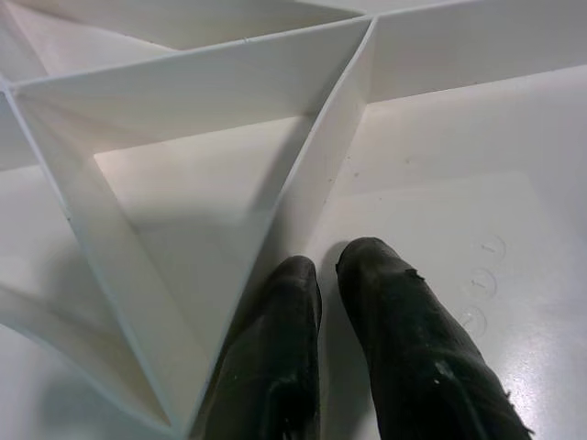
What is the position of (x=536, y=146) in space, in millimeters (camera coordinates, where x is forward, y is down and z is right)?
(123, -25, 79)

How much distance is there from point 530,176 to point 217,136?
10.9cm

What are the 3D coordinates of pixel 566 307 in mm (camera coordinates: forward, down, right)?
(96, 23, 69)

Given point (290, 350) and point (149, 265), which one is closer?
point (290, 350)

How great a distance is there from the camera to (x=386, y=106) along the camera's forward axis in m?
0.136

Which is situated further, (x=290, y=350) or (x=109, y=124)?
(x=109, y=124)

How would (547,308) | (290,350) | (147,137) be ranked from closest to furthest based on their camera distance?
(290,350) → (547,308) → (147,137)

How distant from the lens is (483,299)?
0.101 metres

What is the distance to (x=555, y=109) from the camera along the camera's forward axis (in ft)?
0.421

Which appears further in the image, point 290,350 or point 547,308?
point 547,308

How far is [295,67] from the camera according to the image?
11.9 cm

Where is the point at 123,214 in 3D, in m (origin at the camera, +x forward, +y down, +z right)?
(0.129, -0.002, -0.060)

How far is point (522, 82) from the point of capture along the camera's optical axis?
13.4cm

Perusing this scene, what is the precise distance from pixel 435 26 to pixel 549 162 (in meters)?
0.057

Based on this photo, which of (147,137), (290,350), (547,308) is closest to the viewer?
(290,350)

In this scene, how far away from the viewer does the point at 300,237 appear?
0.358 feet

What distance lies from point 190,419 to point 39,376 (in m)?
0.064

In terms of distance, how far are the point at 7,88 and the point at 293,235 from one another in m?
0.099

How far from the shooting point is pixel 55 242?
4.91 inches

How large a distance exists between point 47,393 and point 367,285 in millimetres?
92

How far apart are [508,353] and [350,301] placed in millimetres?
45

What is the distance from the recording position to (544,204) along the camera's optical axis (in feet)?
0.369

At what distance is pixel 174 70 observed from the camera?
0.385 ft
